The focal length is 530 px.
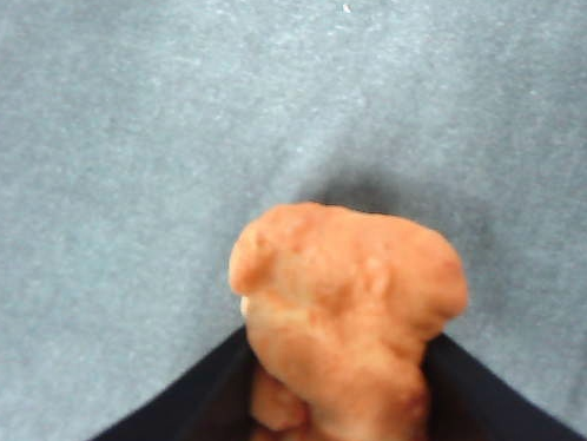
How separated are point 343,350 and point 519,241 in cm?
7.1

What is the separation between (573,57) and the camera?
0.458ft

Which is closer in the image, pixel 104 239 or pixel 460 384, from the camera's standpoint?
pixel 460 384

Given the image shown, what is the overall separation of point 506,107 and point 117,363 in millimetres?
129

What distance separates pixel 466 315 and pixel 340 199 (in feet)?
0.151

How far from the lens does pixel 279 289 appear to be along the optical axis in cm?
9.8

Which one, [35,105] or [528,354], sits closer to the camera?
[528,354]

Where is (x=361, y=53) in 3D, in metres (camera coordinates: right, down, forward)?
(0.019, -0.047, 0.149)

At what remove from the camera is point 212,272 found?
15.1 centimetres

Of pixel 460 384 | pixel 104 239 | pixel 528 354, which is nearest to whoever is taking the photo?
pixel 460 384

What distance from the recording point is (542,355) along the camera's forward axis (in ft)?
0.445

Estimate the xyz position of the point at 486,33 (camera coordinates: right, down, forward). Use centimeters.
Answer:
(5.4, -5.2, 14.4)

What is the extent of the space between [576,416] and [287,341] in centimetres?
8.9

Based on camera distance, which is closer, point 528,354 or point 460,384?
point 460,384

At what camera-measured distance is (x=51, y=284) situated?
15.8 cm

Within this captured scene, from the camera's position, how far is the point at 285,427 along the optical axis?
0.101 meters

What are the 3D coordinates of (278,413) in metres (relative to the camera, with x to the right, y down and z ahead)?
(-0.003, 0.036, 0.100)

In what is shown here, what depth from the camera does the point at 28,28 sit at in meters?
0.165

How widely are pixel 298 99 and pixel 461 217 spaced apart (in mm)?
56

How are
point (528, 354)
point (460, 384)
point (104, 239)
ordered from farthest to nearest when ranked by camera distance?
point (104, 239) → point (528, 354) → point (460, 384)

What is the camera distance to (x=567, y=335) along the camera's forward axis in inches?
5.31

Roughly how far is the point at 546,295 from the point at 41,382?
14.0cm

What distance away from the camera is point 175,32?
0.158 m
